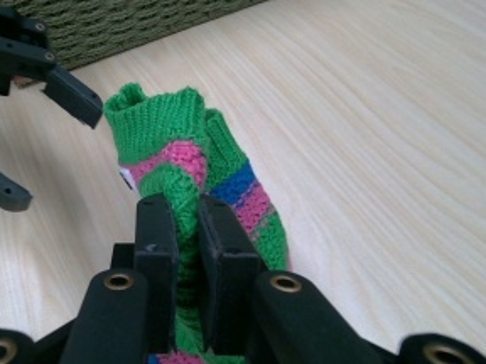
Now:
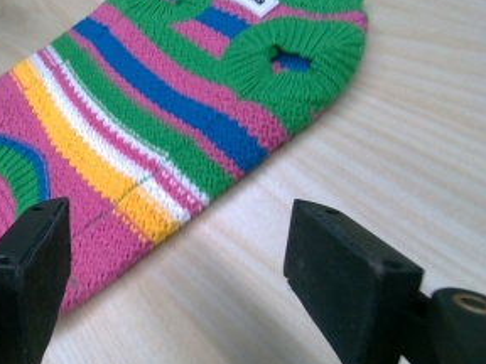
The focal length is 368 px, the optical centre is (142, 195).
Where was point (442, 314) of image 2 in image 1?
on the gripper
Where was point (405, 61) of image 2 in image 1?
out of view
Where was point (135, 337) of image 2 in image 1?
out of view
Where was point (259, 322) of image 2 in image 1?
out of view
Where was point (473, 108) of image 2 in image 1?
out of view
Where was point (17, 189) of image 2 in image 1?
hidden
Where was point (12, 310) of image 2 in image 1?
on the gripper
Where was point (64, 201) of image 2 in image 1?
on the gripper
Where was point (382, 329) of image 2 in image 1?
on the gripper
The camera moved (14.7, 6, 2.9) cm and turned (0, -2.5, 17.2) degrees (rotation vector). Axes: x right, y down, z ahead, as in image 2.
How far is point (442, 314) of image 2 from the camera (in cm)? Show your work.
Match in image 1: it moves with the camera, so can't triangulate
Depth by eye ~ 5.9 cm
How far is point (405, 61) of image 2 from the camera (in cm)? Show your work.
Match in image 1: out of view, so can't triangulate
Depth by eye ~ 17.1 cm
